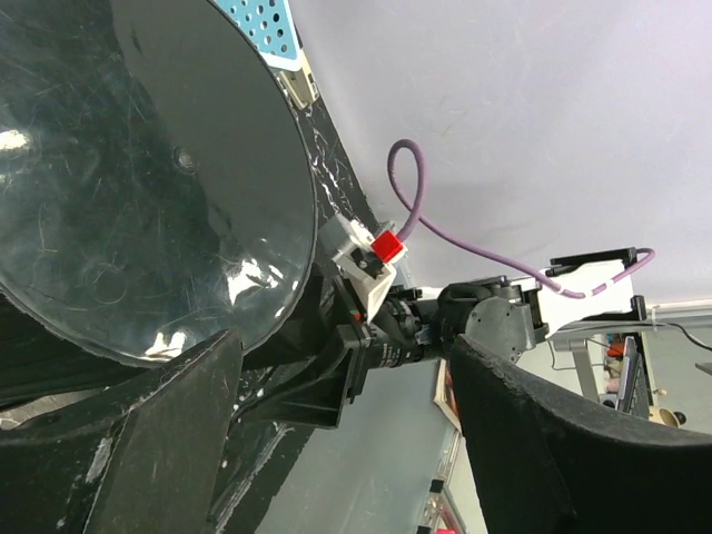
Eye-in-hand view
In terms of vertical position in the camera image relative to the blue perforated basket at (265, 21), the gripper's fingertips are further down.
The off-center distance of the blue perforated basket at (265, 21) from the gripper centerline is 8.9 cm to the left.
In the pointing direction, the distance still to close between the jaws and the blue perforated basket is 41.0 cm.
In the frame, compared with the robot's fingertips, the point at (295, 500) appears lower.
